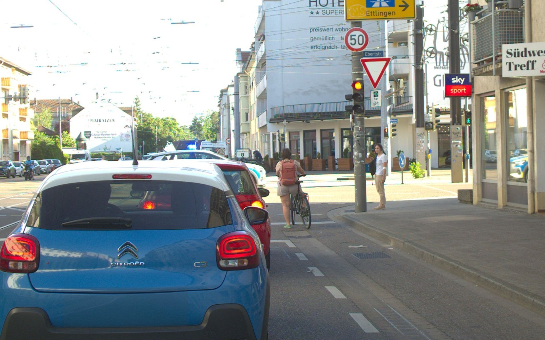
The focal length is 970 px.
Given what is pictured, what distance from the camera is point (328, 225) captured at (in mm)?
20924

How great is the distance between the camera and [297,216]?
20.4 meters

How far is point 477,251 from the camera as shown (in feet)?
44.2

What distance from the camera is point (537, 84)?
18.8m

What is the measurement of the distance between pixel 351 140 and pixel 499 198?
158 ft

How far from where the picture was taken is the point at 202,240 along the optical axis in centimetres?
570

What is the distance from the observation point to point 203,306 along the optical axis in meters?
5.58

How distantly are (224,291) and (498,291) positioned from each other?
17.9 ft

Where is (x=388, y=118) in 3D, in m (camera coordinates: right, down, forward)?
(8.24, -3.32, 68.03)

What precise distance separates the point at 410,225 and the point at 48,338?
13.3m

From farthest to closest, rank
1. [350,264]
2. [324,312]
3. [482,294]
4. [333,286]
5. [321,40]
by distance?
[321,40]
[350,264]
[333,286]
[482,294]
[324,312]

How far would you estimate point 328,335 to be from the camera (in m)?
8.32

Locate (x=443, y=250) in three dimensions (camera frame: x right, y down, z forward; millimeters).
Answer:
(2462, 1191, 13822)

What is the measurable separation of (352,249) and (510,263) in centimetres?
410

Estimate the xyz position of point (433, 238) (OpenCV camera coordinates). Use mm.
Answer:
(2633, 1154, 15747)

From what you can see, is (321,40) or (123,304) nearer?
(123,304)

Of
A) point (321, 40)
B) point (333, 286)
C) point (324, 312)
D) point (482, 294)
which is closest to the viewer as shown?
point (324, 312)

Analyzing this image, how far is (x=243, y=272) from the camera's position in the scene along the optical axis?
5.77 meters

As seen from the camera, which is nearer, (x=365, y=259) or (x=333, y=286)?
(x=333, y=286)

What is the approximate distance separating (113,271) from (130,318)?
0.97 ft

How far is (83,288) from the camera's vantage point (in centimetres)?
554

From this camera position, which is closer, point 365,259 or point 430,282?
point 430,282

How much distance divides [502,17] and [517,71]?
181 cm
